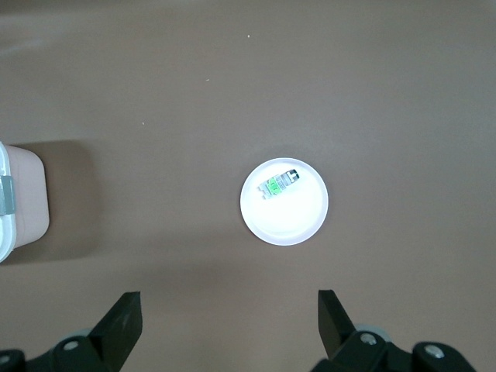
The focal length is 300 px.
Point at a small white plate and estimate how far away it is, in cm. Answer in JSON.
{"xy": [287, 218], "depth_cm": 64.2}
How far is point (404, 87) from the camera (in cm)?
64.1
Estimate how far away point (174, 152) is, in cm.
64.3
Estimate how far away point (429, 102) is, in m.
0.642
